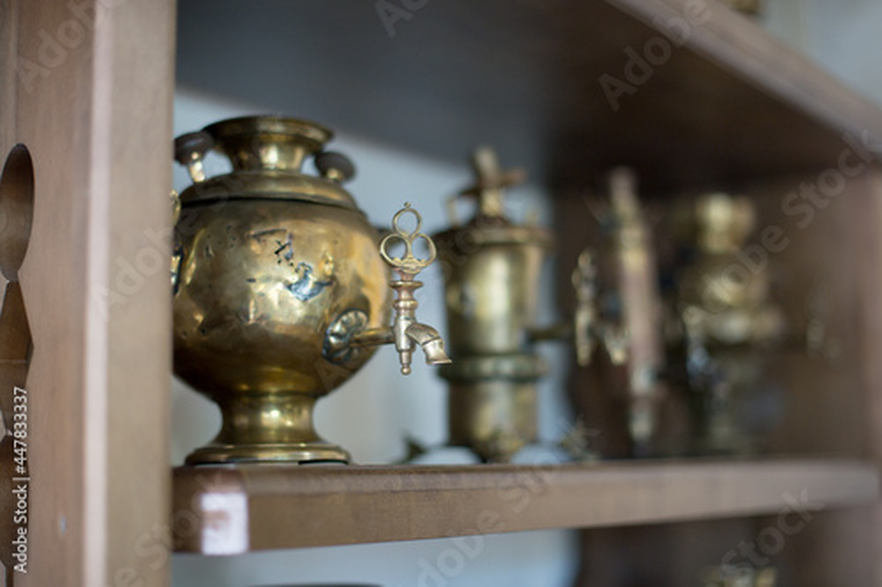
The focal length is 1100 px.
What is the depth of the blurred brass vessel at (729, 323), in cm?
126.9
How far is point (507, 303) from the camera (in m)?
1.01
